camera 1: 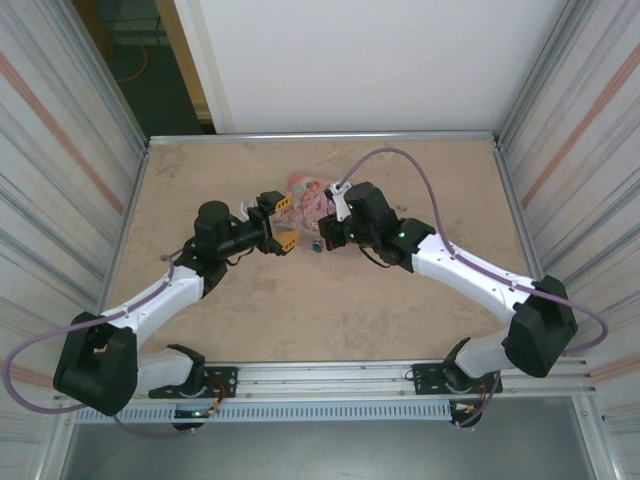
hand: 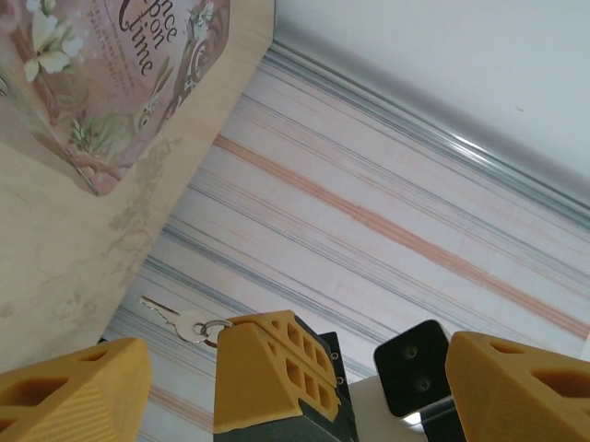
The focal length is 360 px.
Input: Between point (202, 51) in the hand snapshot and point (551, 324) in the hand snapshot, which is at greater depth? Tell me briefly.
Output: Probably point (551, 324) in the hand snapshot.
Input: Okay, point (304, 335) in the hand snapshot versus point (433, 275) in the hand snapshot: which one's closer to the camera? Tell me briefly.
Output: Looks like point (304, 335) in the hand snapshot.
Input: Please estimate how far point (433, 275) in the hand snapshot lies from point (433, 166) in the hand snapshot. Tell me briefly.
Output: Best guess: 24.8 cm.
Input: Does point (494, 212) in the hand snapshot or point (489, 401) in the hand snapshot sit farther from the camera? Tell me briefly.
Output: Point (494, 212) in the hand snapshot is the farther one.
